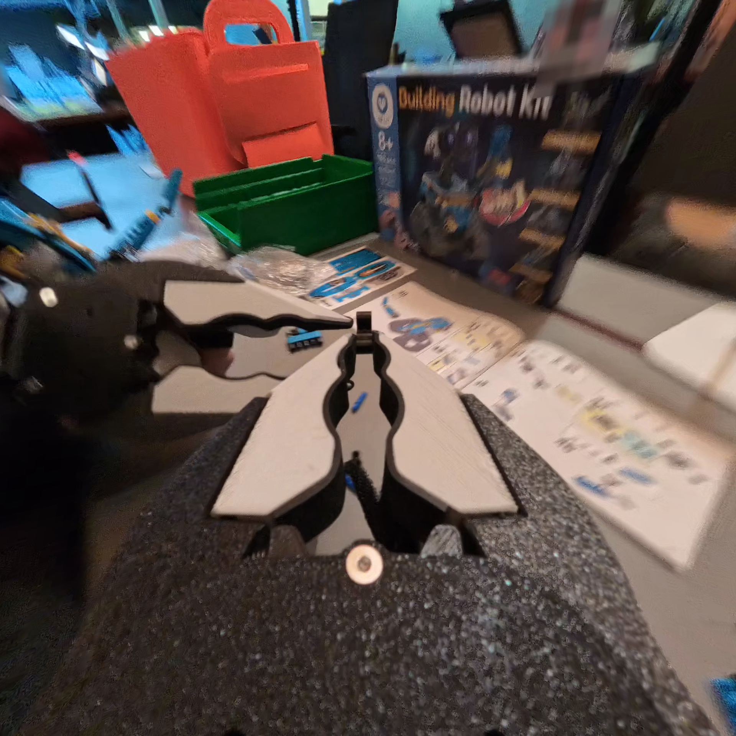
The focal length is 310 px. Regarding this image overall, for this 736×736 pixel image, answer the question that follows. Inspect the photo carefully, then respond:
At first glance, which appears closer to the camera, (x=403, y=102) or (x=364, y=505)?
(x=364, y=505)

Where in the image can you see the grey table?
(358, 430)

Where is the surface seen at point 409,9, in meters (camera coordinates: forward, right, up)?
(3.679, 0.496, 4.268)

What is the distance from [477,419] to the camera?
0.281ft

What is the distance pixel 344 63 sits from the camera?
3.553ft

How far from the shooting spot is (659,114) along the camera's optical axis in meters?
1.01

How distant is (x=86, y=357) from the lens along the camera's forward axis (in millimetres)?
149

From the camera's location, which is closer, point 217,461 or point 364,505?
point 217,461

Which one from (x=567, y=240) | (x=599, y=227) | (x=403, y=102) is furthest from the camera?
(x=599, y=227)

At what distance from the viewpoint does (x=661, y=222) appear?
217.2 cm

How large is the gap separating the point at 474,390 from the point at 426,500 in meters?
0.24

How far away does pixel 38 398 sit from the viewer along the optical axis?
0.14 meters

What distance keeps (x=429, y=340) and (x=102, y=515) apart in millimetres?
323

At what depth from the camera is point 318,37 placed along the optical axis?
486.1cm

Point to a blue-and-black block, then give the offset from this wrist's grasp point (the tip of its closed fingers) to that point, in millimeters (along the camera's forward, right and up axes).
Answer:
(304, 340), offset (207, -72, 17)

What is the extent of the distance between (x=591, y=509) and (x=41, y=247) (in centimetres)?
55.0

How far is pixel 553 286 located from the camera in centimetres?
36.8

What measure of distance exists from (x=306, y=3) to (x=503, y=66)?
6.87m

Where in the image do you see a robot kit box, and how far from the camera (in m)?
(490, 179), 0.355 m

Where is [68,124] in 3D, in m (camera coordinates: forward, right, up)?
(2.086, -2.021, 1.648)
